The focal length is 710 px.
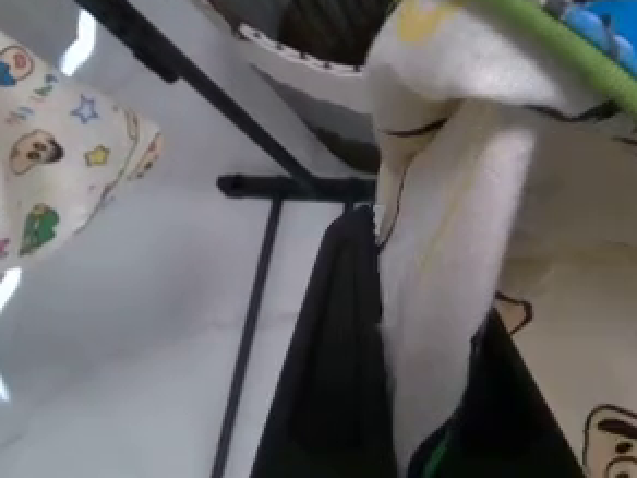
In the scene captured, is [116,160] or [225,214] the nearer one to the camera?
[116,160]

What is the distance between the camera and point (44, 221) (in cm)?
62.4

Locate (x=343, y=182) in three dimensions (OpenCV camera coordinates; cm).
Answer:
(4.6, -9.9, 125.8)

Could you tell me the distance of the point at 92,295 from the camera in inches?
55.44

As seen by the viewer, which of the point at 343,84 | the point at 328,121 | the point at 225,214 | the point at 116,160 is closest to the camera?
the point at 116,160

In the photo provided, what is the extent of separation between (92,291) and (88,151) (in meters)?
0.85

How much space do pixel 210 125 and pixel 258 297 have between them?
1.265 ft

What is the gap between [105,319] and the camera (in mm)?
1379

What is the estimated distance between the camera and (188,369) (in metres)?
1.28

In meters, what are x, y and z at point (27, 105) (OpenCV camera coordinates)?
(-0.223, -0.102, 0.545)

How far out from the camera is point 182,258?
4.461ft

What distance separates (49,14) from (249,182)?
2.089 feet

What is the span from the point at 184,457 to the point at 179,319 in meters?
0.25

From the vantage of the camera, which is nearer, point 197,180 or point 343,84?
point 343,84

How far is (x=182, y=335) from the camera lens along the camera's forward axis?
1.31m

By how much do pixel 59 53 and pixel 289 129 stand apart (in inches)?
23.57

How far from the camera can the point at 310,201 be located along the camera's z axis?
1.29 m

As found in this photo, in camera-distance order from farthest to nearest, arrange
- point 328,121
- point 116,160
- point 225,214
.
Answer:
point 225,214
point 328,121
point 116,160

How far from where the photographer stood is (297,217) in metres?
1.29

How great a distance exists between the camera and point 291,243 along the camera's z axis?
1281 mm

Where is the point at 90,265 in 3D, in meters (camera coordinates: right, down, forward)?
(-0.459, 0.054, 1.432)

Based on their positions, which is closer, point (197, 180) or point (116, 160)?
point (116, 160)

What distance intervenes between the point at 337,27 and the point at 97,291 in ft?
2.26
